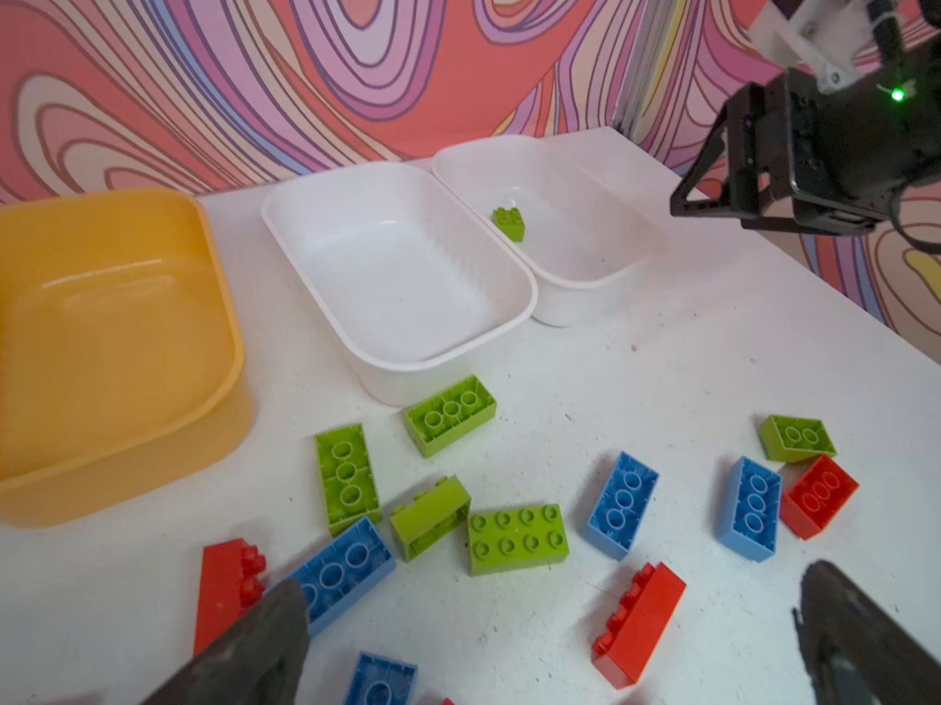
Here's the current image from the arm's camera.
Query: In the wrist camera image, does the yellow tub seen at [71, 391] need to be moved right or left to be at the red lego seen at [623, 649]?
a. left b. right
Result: b. right
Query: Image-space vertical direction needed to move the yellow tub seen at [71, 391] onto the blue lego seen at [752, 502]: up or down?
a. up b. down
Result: b. down
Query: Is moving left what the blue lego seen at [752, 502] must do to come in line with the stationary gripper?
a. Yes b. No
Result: a. Yes
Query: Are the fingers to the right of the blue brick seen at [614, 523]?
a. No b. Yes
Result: a. No
